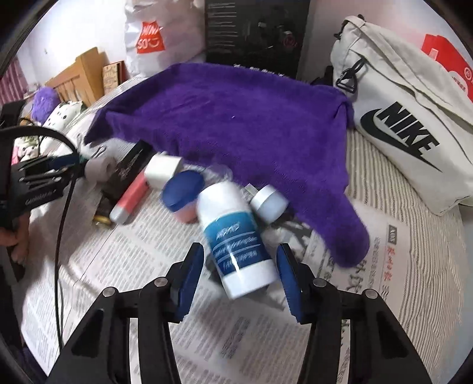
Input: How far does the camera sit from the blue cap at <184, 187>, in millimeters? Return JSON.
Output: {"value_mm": 124}
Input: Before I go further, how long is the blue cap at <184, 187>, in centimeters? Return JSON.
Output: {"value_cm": 3.4}
